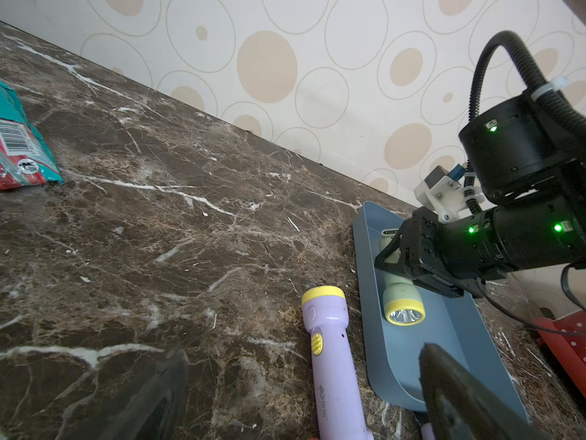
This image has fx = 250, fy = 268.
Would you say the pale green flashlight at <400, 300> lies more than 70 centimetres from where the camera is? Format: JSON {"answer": false}
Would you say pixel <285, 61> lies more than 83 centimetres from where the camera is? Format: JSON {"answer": false}
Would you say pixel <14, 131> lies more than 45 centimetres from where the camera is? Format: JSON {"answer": false}
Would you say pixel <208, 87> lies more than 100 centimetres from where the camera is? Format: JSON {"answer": false}
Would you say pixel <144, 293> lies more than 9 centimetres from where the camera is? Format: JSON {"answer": true}
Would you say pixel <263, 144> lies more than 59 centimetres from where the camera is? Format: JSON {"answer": false}
